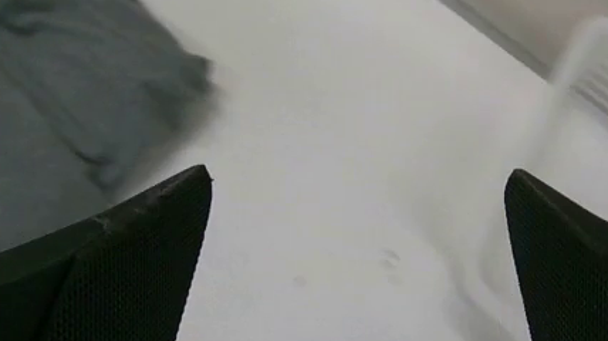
Camera view: the grey fabric near column 50, row 83 left or right of the gripper? Answer: left
Along the line the hand is pointing, how far ahead of the fingertips does the grey fabric near column 50, row 83 lie (centimeters)? Answer: 22.8 cm
